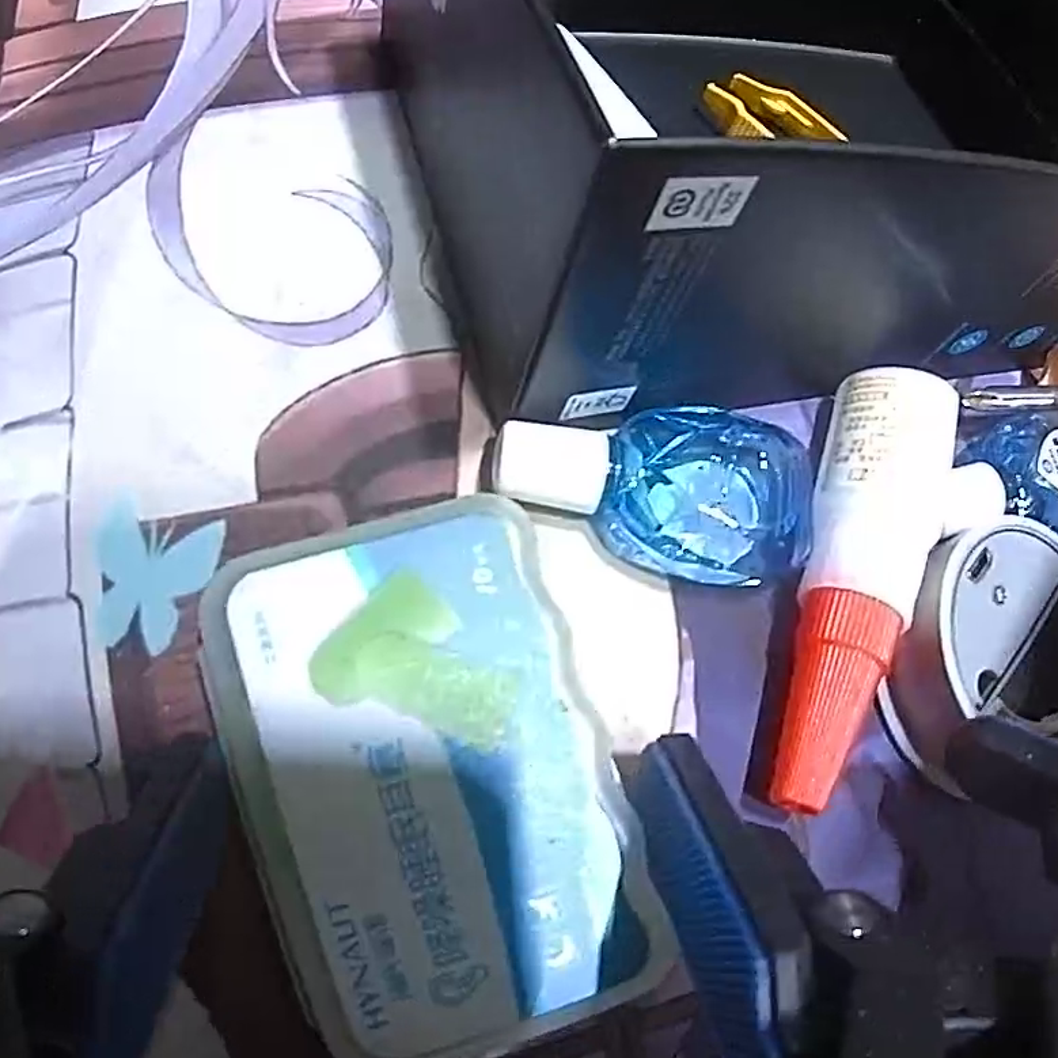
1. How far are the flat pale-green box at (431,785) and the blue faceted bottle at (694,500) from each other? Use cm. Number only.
6.7
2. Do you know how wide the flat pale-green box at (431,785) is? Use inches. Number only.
2.0
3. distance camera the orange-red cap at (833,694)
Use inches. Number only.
4.9
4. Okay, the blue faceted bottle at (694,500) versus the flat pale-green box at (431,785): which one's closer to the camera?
flat pale-green box
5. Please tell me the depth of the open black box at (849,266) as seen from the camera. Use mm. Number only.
111
